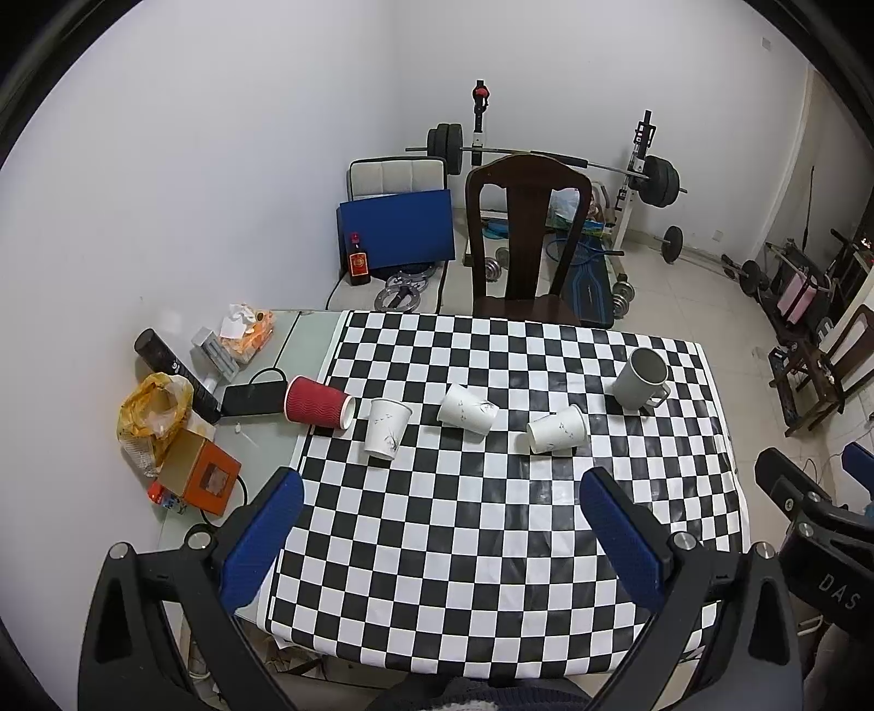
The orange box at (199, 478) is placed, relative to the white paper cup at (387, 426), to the left in this shot.
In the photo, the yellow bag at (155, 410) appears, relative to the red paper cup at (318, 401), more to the left.
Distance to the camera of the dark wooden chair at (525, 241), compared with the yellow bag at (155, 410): farther.
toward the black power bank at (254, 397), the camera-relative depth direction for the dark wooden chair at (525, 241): closer
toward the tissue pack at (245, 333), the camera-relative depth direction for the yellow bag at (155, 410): farther
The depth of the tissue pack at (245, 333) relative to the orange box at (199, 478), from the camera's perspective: farther.
